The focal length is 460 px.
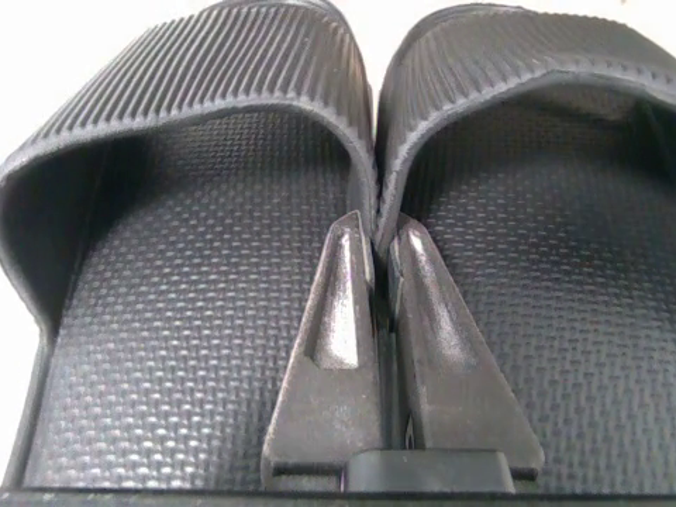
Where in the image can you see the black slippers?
(220,282)

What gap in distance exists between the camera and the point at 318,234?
204 millimetres

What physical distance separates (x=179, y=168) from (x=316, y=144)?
0.068 metres

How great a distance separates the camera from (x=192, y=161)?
22.6 centimetres

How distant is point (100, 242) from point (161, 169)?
45 millimetres

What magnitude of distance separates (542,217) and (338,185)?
0.093 meters

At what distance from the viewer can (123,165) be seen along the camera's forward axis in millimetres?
226

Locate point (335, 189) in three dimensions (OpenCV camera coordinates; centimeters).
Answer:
(-0.1, -3.0, 21.3)

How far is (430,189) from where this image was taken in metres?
0.209

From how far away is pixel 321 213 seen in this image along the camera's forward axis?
208 mm

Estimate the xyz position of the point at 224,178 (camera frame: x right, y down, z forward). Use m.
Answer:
(-0.055, -0.036, 0.222)

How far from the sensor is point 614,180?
20.9 centimetres

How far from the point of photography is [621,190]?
207 millimetres

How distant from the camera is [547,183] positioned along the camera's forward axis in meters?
0.210
